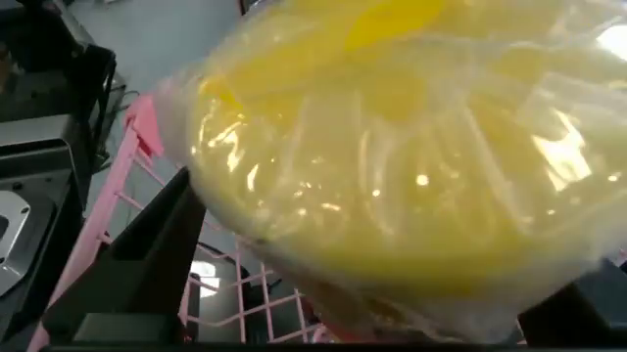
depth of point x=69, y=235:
14.1 inches
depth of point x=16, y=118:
16.2 inches
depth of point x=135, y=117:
8.0 inches
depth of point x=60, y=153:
15.3 inches
